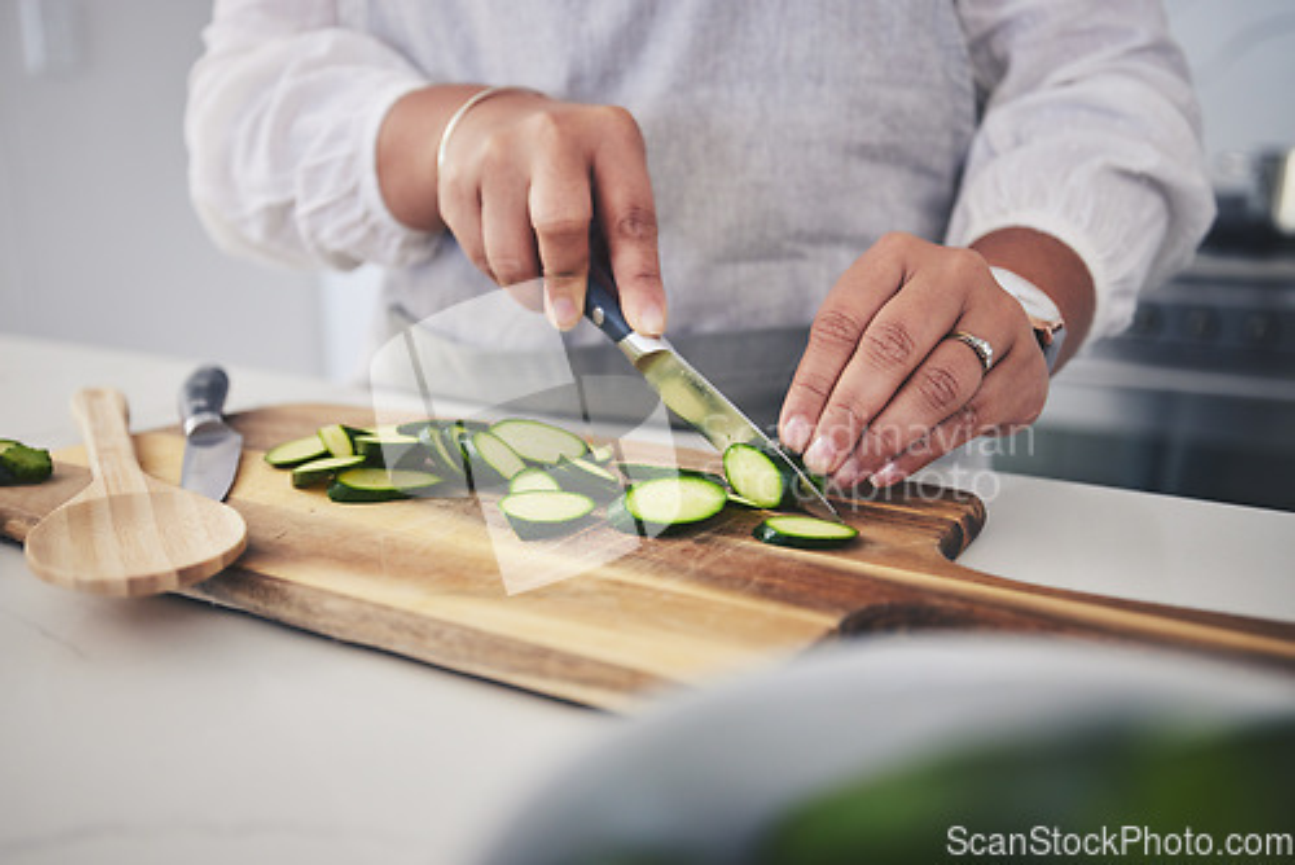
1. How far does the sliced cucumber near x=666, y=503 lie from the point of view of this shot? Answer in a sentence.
The distance from the camera to the sliced cucumber near x=666, y=503 comes out to 626 mm.
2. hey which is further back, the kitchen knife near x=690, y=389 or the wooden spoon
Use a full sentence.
Of the kitchen knife near x=690, y=389 and the wooden spoon, the camera is farther from the kitchen knife.
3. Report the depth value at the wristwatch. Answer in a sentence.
The distance from the camera to the wristwatch comes out to 719 mm.
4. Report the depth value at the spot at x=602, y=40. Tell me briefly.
The depth of the spot at x=602, y=40 is 859 mm.
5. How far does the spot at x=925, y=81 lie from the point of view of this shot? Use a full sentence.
From the lens, the spot at x=925, y=81 is about 886 mm away.
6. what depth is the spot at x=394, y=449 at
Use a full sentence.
Measured from the camera, the spot at x=394, y=449 is 696 mm away.
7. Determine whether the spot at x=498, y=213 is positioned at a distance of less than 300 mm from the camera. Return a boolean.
false
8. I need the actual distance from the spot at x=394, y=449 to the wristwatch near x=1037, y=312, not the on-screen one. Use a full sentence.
The distance separating the spot at x=394, y=449 and the wristwatch near x=1037, y=312 is roughly 358 mm.
